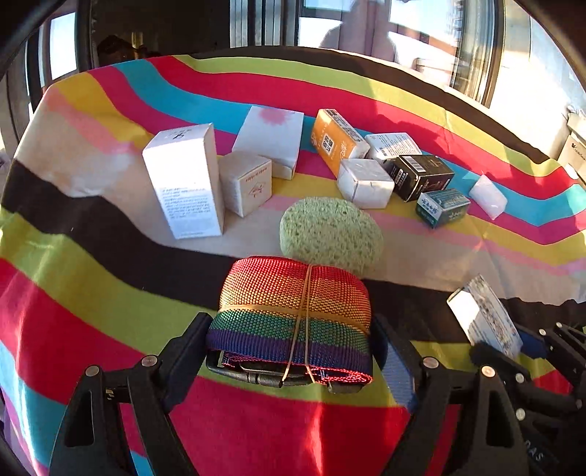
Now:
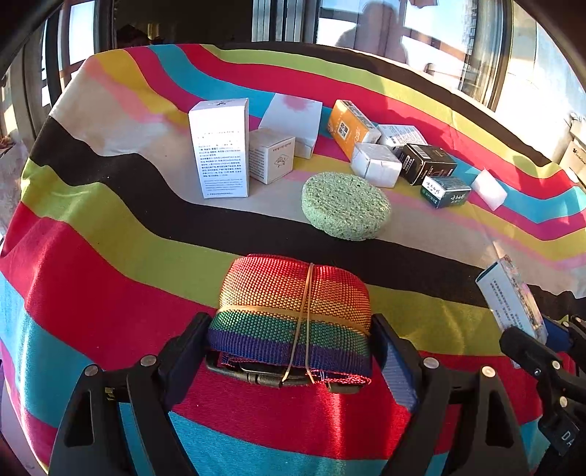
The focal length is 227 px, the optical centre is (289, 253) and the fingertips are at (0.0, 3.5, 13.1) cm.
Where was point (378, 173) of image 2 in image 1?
[368, 193]
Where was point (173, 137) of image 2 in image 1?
[140, 169]
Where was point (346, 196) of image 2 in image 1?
[330, 230]
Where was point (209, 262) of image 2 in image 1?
[182, 316]
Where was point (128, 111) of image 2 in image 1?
[93, 144]
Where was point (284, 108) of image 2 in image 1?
[261, 123]
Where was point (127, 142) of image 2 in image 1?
[94, 180]
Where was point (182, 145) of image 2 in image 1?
[148, 180]
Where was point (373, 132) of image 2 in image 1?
[361, 146]
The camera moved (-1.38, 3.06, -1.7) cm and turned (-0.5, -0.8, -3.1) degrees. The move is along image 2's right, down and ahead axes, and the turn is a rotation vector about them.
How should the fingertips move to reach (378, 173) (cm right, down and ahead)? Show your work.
Same point in image 1: (368, 193)
Lens distortion: too large to triangulate
Estimated depth: about 20.5 cm
Right of the camera: about 8.9 cm
Down from the camera: about -8.1 cm
From the fingertips = (right, down, depth) - fingertips = (8.9, -8.1, 20.5) - (0.0, 3.5, 13.1) = (8.9, -11.6, 7.4) cm
Between the fingers? no
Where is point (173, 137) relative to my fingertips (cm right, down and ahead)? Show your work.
Same point in image 1: (140, 169)
Lens distortion: too large to triangulate
Estimated depth: about 17.6 cm
Right of the camera: about -11.2 cm
Down from the camera: about -11.1 cm
From the fingertips = (right, down, depth) - fingertips = (-11.2, -11.1, 17.6) - (0.0, 3.5, 13.1) = (-11.2, -14.6, 4.5) cm
Between the fingers? no
